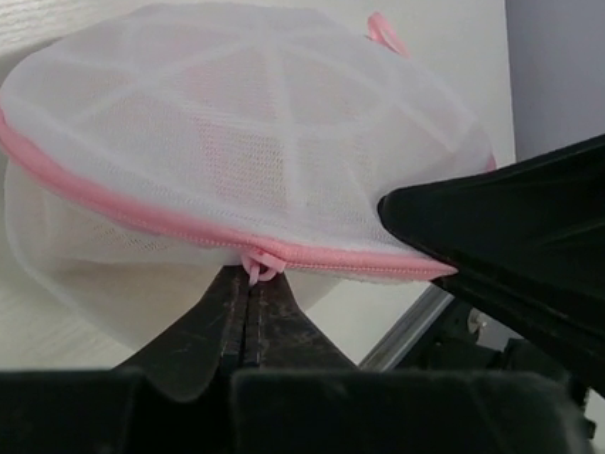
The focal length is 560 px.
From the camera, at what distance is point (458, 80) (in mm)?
527

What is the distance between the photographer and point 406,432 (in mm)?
32

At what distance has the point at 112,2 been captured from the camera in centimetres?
25.1

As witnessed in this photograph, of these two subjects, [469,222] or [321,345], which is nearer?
[321,345]

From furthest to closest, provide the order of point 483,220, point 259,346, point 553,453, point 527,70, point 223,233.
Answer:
point 527,70 > point 483,220 > point 223,233 > point 259,346 > point 553,453

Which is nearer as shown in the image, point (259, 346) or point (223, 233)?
point (259, 346)

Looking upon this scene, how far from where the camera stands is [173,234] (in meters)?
0.125

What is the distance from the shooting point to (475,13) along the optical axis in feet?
1.762

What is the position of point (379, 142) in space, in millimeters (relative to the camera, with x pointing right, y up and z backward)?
(21, 23, -152)

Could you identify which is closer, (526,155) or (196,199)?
(196,199)

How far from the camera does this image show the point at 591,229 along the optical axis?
138 mm

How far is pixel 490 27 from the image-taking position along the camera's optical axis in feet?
1.870

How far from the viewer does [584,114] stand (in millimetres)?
654

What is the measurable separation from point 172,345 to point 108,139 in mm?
72

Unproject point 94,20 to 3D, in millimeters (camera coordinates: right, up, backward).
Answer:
(-95, 94, -245)

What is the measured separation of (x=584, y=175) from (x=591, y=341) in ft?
0.148

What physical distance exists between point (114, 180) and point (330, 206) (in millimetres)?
52

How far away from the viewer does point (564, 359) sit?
0.144 m

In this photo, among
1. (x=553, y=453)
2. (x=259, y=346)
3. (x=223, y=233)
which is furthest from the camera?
(x=223, y=233)

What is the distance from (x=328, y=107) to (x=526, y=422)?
12.7 cm

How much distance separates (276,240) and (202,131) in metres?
0.038

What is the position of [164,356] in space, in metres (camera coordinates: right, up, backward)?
(-0.020, -0.019, -0.081)

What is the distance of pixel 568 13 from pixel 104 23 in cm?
57.5
